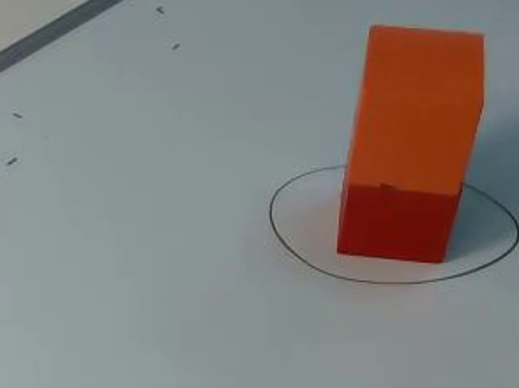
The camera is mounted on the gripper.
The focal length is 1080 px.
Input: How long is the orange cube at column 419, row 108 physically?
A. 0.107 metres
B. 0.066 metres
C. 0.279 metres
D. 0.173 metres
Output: A.
